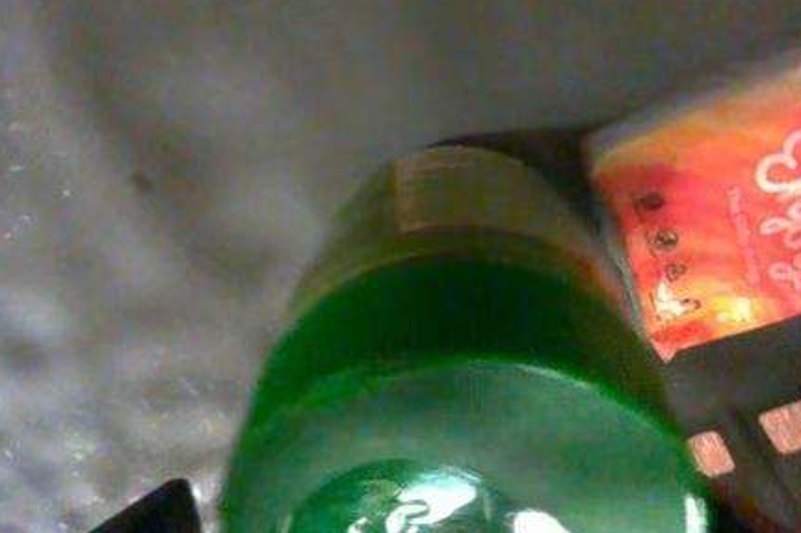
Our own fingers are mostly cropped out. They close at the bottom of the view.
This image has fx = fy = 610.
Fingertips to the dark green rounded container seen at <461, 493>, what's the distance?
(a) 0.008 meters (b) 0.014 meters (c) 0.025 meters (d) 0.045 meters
c
